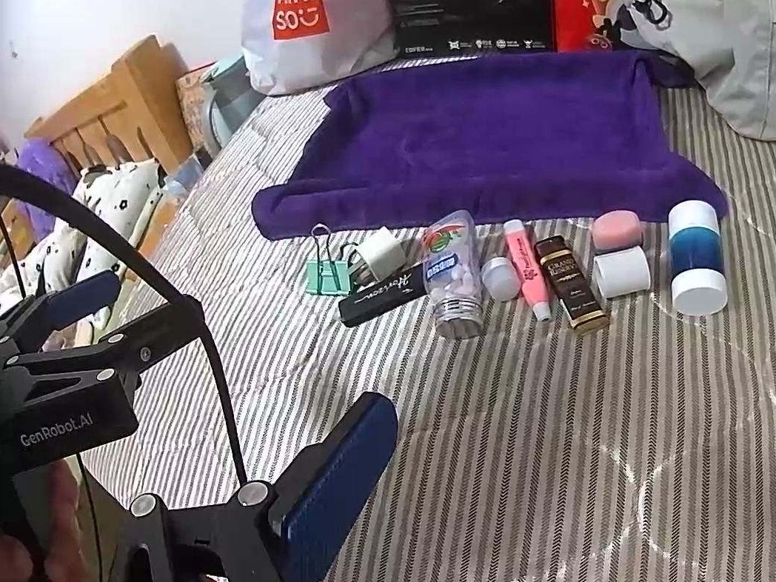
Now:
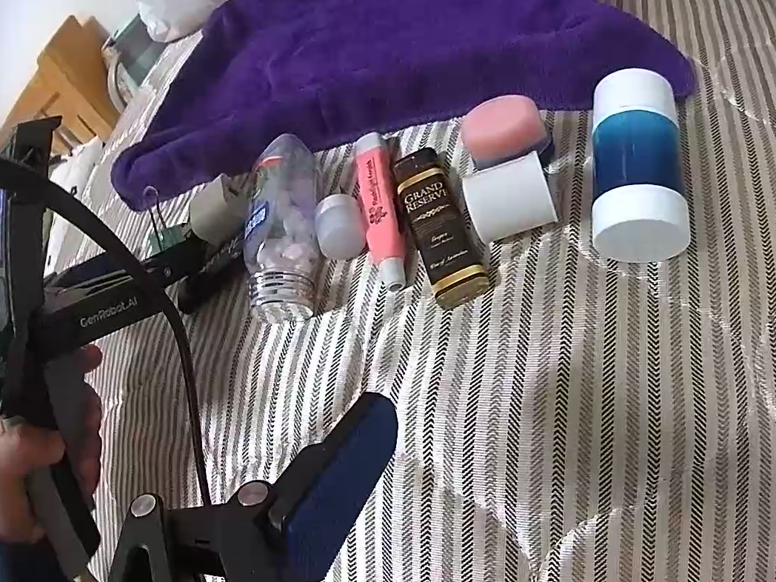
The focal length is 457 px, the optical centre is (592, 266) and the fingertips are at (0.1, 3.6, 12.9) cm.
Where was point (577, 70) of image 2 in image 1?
[659, 198]
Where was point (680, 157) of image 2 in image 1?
[721, 253]
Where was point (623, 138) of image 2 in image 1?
[690, 242]
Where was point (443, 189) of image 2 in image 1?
[574, 263]
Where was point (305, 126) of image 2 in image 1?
[463, 206]
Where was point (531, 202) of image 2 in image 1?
[639, 276]
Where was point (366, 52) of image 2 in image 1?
[490, 155]
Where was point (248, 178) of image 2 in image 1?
[414, 233]
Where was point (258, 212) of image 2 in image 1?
[445, 261]
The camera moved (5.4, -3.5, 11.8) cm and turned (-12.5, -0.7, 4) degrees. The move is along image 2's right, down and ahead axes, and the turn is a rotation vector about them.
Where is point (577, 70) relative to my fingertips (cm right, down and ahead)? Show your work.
Same point in image 1: (659, 198)
Lens distortion: small
Corrected for the turn = (659, 198) rotated by (12.5, 0.7, -4) degrees = (660, 86)
Shift in x = 660 − 577 = 83 px
Pixels from centre = 660 − 592 = 68 px
Depth = (focal length × move right − pixels from centre × move ahead) ÷ shift = (457 × 5.4 − 68 × 11.8) ÷ 83 = (2467.8 − 802.4) ÷ 83 = 1665.4 ÷ 83 = 20.1 cm
Right of the camera ≈ -0.7 cm
Down from the camera ≈ -9.2 cm
From the fingertips = (right, down, depth) − fingertips = (-0.7, -9.2, 20.1) − (0.1, 3.6, 12.9) = (-0.8, -12.8, 7.2) cm
Between the fingers? no
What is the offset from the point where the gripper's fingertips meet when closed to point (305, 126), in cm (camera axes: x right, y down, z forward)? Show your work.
Same point in image 1: (463, 206)
Lens distortion: too large to triangulate
Depth ≈ 20.1 cm
Right of the camera ≈ -15.4 cm
Down from the camera ≈ -7.5 cm
From the fingertips = (right, down, depth) − fingertips = (-15.4, -7.5, 20.1) − (0.1, 3.6, 12.9) = (-15.5, -11.1, 7.2) cm
Between the fingers? no
